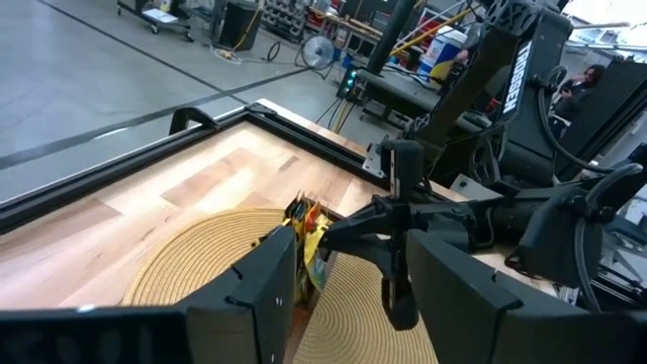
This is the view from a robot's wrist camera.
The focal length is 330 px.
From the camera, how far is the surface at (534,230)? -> 251 millimetres
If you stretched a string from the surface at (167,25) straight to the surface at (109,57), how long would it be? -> 1244 millimetres
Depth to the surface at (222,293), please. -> 63 millimetres
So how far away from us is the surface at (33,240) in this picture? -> 318 millimetres
